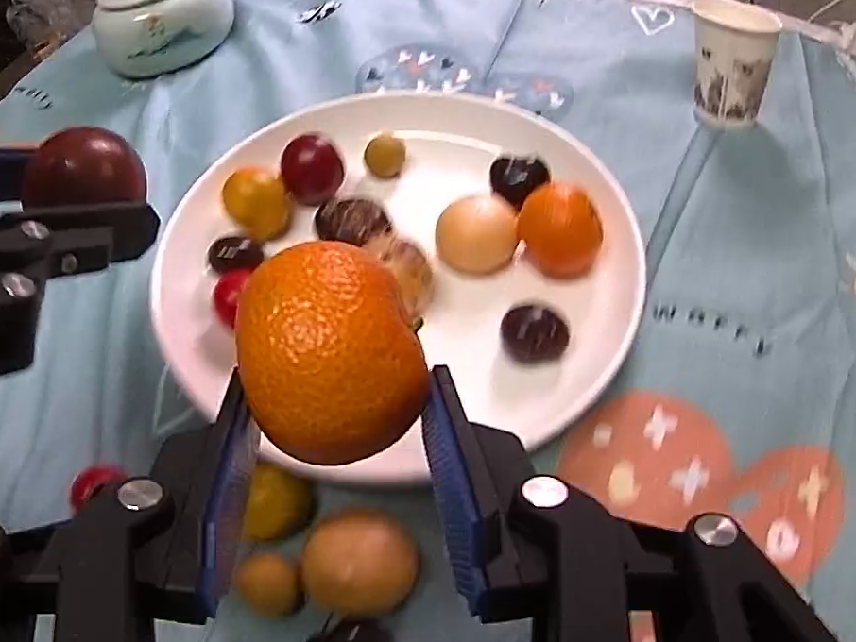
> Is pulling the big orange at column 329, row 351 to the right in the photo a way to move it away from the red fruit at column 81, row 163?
yes
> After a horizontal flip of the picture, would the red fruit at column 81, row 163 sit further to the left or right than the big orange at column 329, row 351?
right
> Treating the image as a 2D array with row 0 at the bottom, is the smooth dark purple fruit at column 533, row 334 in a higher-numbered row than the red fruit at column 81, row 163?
no
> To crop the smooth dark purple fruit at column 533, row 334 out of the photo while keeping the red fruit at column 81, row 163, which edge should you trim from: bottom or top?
bottom
